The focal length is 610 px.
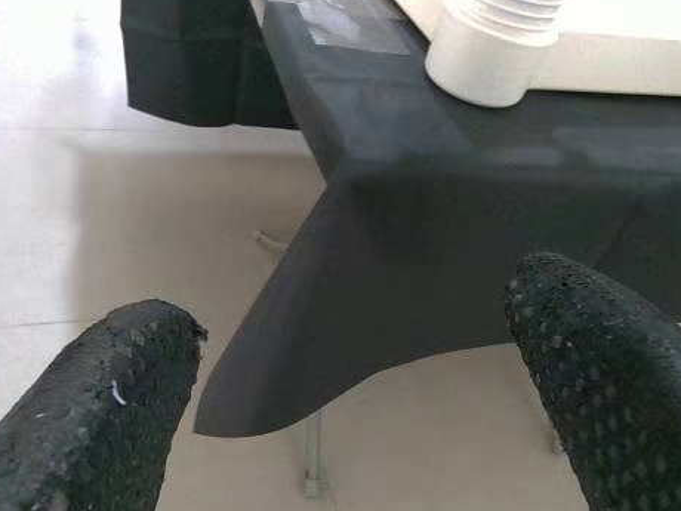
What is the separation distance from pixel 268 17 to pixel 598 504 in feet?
1.083

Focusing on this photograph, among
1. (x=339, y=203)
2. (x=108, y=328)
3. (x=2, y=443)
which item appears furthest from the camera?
(x=339, y=203)

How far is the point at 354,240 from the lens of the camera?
256 mm

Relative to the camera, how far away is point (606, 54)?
31.7 centimetres

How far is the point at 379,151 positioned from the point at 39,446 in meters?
0.211

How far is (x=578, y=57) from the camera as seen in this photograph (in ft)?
1.020

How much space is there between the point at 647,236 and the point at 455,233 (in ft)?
0.361

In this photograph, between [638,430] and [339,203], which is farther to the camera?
[339,203]

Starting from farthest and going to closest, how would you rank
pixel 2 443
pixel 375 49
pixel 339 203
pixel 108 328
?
pixel 375 49 → pixel 339 203 → pixel 108 328 → pixel 2 443

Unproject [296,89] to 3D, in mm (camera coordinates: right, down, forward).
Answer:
(-22, -83, 303)

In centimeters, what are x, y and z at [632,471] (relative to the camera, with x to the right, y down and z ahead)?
(3.4, 2.5, 7.0)

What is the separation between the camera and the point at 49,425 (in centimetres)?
6.2

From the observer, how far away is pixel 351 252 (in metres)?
0.259

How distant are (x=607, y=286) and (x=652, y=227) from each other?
0.243 meters

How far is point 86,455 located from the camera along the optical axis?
62mm

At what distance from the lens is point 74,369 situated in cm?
7.2

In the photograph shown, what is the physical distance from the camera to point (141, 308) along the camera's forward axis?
9.2 cm

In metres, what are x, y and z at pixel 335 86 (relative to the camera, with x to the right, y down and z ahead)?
(-0.002, -0.080, 0.288)

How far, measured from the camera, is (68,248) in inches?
40.73

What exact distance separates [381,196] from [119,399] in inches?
7.38

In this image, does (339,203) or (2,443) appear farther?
(339,203)

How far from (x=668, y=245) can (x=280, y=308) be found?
0.204 metres

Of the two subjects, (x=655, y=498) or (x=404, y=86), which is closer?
(x=655, y=498)
